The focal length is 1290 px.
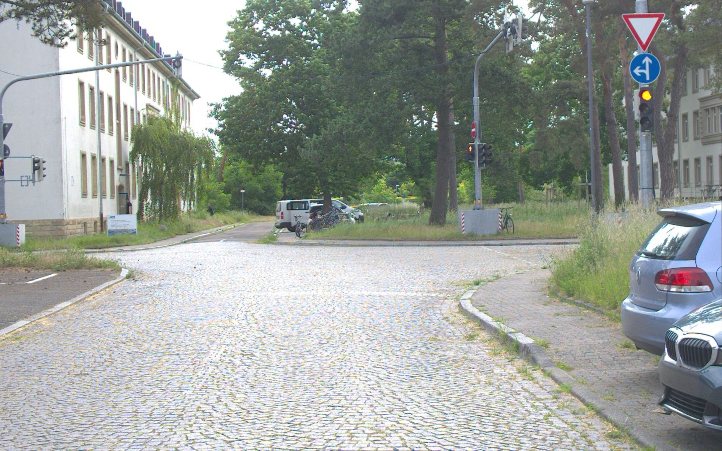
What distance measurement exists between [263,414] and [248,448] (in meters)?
1.22

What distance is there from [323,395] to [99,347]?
493 cm

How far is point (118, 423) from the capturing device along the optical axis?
919 cm

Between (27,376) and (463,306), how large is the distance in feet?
28.2

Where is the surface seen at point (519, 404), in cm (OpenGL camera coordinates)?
(124, -141, -995)

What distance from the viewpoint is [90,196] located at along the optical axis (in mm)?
60890

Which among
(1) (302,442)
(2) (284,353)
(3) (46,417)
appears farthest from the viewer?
(2) (284,353)

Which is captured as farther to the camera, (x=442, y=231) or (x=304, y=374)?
(x=442, y=231)

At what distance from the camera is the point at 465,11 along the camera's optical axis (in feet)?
167

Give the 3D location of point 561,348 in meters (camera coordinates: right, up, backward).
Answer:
(1.99, -1.24, -12.61)

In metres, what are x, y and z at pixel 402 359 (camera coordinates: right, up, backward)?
(0.44, -1.36, -12.79)

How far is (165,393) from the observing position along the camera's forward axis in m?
10.7

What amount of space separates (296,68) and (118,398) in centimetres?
5588

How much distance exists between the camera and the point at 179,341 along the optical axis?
14.5 meters

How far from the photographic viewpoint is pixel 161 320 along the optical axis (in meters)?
17.5

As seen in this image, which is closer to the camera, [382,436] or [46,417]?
[382,436]

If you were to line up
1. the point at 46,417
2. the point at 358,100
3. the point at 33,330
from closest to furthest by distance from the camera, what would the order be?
the point at 46,417
the point at 33,330
the point at 358,100

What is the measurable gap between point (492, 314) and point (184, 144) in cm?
6135

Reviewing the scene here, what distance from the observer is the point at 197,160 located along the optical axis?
76.0 m

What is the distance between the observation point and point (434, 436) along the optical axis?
849 centimetres

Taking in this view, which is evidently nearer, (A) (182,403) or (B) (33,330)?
(A) (182,403)

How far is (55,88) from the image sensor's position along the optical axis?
57.4 m

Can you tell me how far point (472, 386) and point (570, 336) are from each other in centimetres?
303
